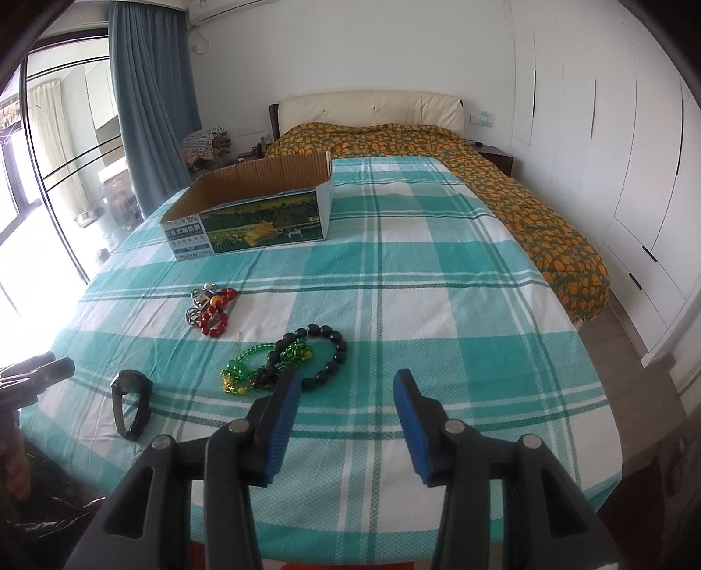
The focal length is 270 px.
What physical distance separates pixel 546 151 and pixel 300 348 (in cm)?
256.9

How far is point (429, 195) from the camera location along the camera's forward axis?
1.619 ft

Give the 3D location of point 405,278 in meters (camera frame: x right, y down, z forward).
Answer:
(0.072, -0.030, 0.319)

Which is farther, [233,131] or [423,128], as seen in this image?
[233,131]

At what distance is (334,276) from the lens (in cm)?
33.5

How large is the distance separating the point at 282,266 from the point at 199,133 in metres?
2.599

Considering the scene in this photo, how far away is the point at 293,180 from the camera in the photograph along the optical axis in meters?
0.511

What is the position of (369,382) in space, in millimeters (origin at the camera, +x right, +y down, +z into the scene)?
(21, 69, 226)

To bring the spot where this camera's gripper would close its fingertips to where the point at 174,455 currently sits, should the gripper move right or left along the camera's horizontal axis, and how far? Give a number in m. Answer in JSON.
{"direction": "left", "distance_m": 0.054}

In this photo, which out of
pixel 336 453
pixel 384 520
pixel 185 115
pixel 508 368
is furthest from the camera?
pixel 185 115

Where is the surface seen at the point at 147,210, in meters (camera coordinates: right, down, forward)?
(-1.436, -0.676, 1.480)

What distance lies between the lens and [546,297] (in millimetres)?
269

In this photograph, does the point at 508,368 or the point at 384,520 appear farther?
the point at 508,368

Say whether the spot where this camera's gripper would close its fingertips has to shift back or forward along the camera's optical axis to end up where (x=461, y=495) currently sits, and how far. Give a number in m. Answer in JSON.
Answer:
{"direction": "back", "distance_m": 0.081}

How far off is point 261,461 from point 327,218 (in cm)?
36.7

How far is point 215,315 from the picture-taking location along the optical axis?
0.974ft

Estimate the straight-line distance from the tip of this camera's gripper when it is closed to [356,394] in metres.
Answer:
0.100

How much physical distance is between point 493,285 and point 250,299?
0.300 meters

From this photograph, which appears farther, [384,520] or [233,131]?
[233,131]

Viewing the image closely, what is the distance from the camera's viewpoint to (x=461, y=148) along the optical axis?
5.766 feet

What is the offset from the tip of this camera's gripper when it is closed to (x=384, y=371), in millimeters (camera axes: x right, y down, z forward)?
(33, 24, 104)

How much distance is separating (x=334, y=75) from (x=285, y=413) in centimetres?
264.8

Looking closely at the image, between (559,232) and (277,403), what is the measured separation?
51.02 inches

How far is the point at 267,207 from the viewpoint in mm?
352

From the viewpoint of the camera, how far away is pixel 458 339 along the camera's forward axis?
0.248m

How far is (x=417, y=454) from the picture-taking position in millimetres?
75

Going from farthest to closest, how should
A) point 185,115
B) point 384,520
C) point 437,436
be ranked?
point 185,115 → point 384,520 → point 437,436
